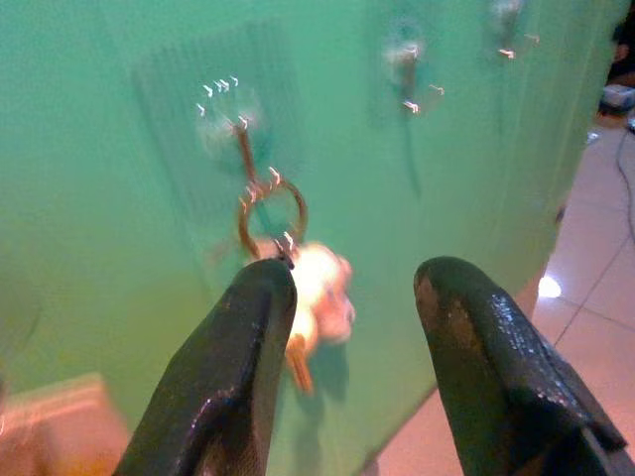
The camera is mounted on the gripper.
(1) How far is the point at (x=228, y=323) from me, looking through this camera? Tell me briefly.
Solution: 0.069 m, roughly.
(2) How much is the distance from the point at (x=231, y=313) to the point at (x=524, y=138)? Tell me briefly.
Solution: I'd say 0.310 m.
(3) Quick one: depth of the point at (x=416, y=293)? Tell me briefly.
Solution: Close to 0.096 m.
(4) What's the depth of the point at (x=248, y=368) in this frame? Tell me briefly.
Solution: 0.062 m from the camera.
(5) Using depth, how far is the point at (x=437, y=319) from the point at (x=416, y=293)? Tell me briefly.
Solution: 0.014 m
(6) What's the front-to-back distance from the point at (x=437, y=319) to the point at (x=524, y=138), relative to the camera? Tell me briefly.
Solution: My estimate is 0.228 m.
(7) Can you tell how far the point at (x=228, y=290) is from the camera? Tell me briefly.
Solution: Maybe 0.080 m.
